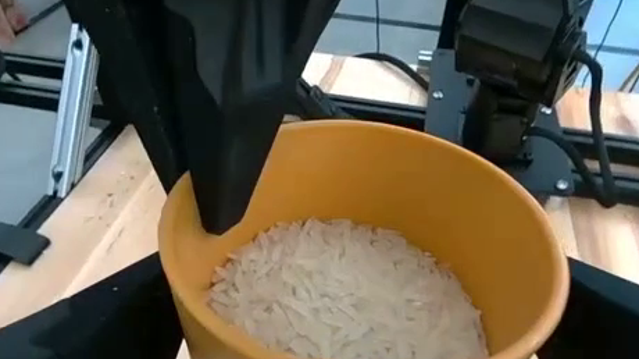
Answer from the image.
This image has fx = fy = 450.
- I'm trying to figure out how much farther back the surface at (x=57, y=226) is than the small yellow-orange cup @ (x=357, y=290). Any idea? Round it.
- Seen from the camera, the surface at (x=57, y=226) lies further off than the small yellow-orange cup @ (x=357, y=290) by about 10 inches.
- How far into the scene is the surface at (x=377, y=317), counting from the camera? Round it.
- Seen from the camera, the surface at (x=377, y=317) lies at a depth of 4 inches.
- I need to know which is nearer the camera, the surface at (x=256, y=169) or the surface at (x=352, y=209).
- Between the surface at (x=256, y=169) and the surface at (x=352, y=209), the lens is nearest to the surface at (x=256, y=169).
